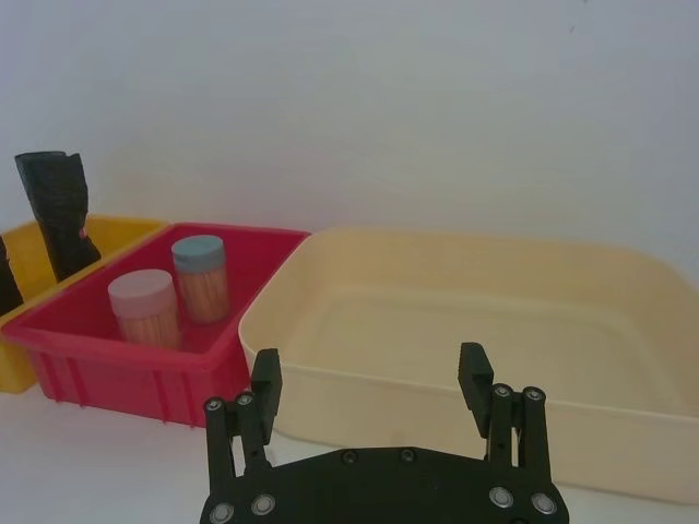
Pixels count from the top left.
1. closest to cam between the spot at pixel (662,117) and the spot at pixel (268,158)?
spot at pixel (662,117)
2. Is the spot at pixel (119,318) out past 30 inches from the camera? Answer yes or no.
No.
3. In the actual world, the spot at pixel (646,461) is how far from the spot at pixel (119,318)? (Unit: inches) Number only.
13.9
4. What's the depth to the spot at pixel (293,27)? (Unit: inches) Number only.
16.3
